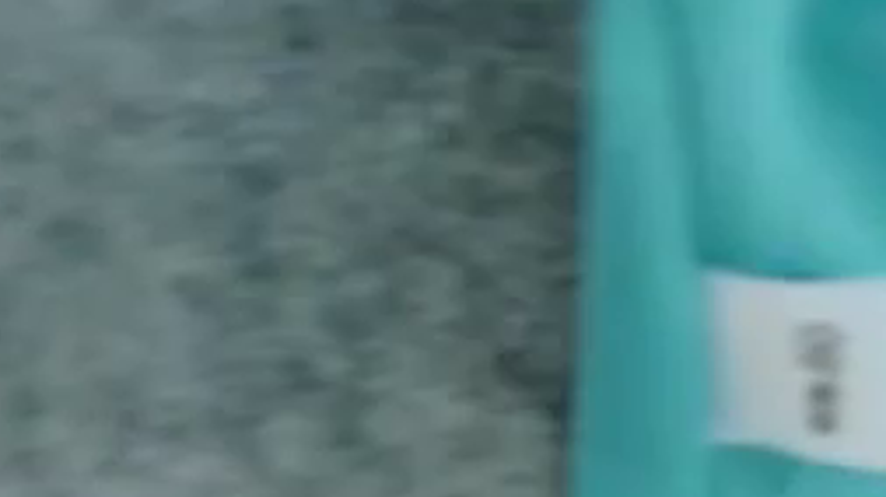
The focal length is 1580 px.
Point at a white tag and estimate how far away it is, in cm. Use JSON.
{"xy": [831, 369], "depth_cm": 12.3}
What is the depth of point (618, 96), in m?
0.123
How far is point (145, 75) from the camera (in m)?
0.124
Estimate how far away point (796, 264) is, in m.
0.123
